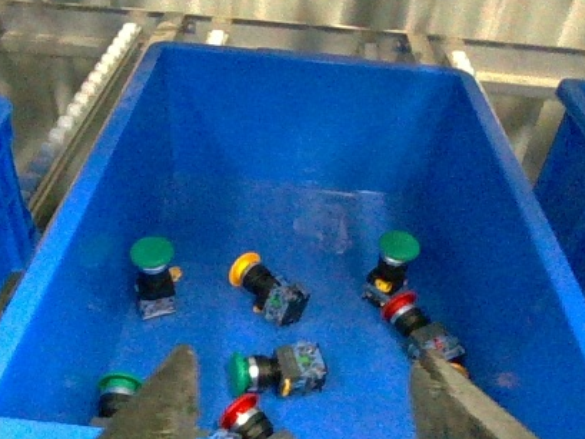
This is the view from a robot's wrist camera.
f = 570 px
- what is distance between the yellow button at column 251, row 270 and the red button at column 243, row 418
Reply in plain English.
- The distance separating the yellow button at column 251, row 270 and the red button at column 243, row 418 is roughly 17.1cm.
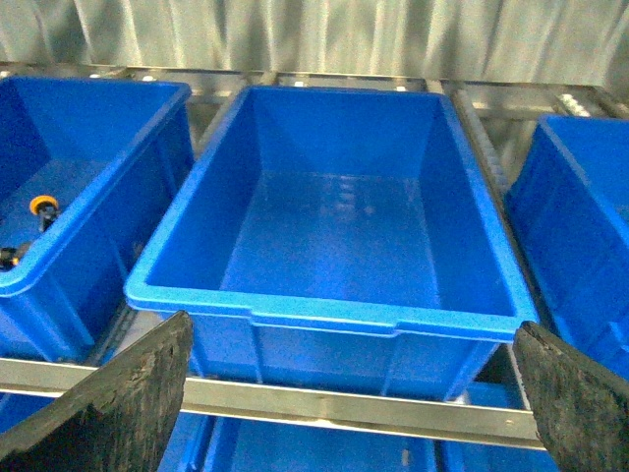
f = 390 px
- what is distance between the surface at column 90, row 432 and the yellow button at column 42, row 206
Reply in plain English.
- The distance separating the surface at column 90, row 432 and the yellow button at column 42, row 206 is roughly 70.9cm.
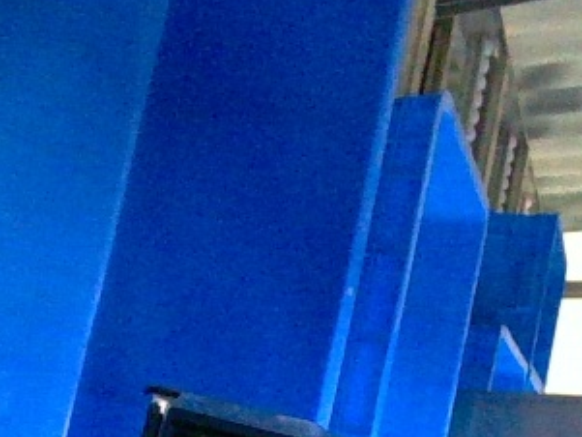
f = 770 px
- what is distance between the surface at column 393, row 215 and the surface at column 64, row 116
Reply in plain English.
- The distance separating the surface at column 393, row 215 and the surface at column 64, row 116 is roughly 28.8cm.
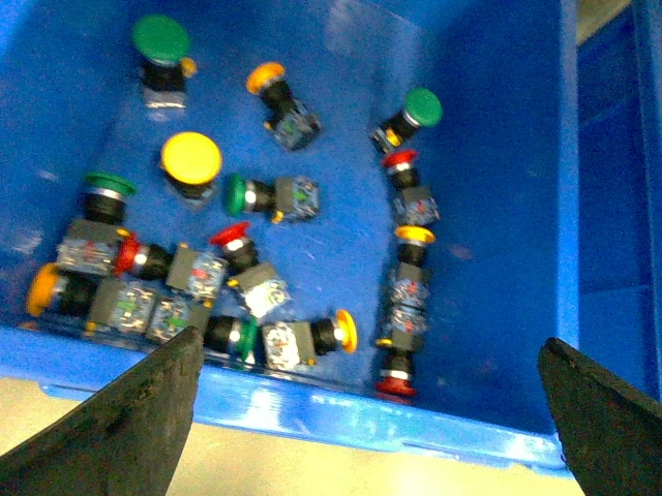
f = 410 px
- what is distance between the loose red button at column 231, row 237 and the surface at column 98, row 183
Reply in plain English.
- The distance separating the loose red button at column 231, row 237 and the surface at column 98, row 183 is roughly 9.5cm.
